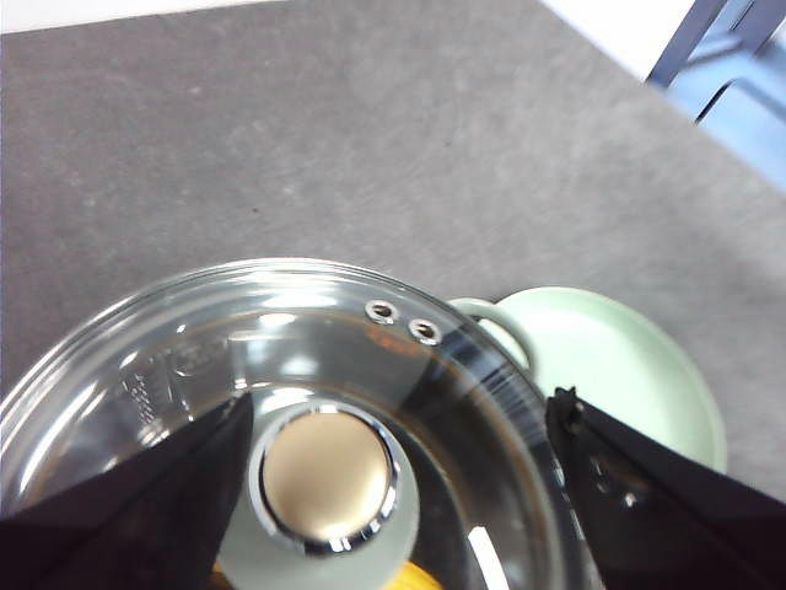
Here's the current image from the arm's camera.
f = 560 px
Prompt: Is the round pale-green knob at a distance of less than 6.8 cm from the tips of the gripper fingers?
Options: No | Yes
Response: Yes

